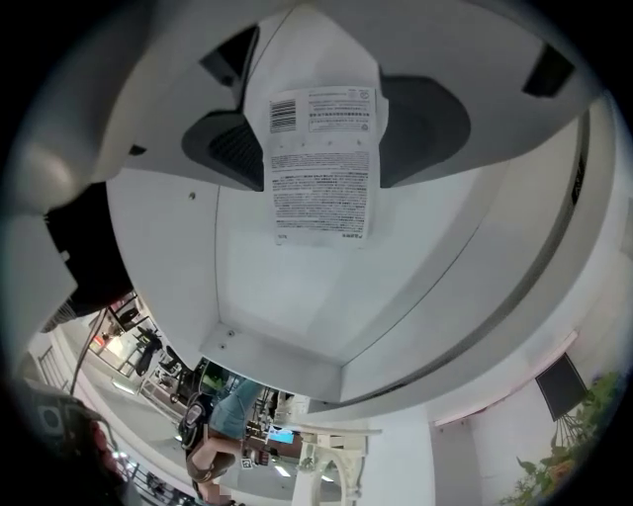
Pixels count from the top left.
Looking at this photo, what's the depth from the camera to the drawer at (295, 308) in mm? 211
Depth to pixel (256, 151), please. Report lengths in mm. 75
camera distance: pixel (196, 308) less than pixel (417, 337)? no
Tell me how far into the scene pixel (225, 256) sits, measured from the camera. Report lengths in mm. 185
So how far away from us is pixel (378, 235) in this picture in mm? 144
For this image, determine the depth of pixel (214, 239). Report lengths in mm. 174
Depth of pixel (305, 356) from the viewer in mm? 281
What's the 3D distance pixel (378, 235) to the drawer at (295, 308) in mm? 151
